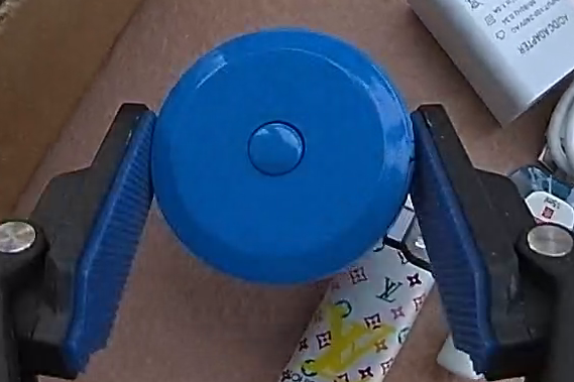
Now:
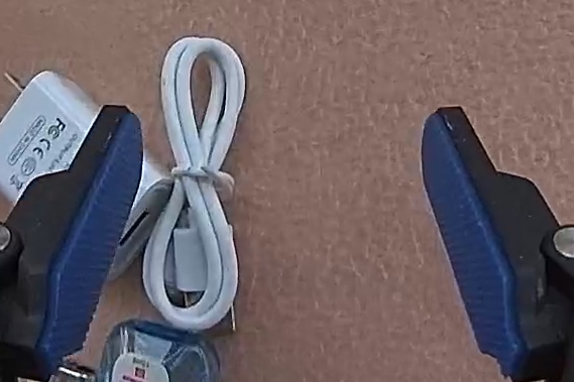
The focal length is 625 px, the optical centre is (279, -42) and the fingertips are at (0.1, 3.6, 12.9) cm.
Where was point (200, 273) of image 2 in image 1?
out of view
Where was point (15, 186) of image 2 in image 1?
[470, 4]
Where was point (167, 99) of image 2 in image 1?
out of view
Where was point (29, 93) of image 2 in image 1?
out of view
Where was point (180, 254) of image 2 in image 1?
out of view
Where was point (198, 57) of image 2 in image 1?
out of view
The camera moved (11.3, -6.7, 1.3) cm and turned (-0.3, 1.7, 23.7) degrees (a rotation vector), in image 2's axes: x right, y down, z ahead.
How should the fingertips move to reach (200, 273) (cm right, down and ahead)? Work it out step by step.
Same point in image 1: out of view, so can't triangulate
Depth by eye ~ 13.5 cm
Right of the camera ~ -1.9 cm
Down from the camera ~ 7.5 cm
From the fingertips = (right, down, depth) - fingertips = (-1.9, 7.5, 13.5) - (0.1, 3.6, 12.9) = (-2.0, 3.9, 0.6) cm
Between the fingers? no
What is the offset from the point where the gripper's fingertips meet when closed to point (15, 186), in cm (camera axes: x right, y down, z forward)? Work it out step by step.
Same point in image 1: (470, 4)
Lens distortion: too large to triangulate
Depth by eye ~ 14.3 cm
Right of the camera ~ -6.8 cm
Down from the camera ~ 5.9 cm
From the fingertips = (right, down, depth) - fingertips = (-6.8, 5.9, 14.3) - (0.1, 3.6, 12.9) = (-6.9, 2.3, 1.4) cm
Between the fingers? no
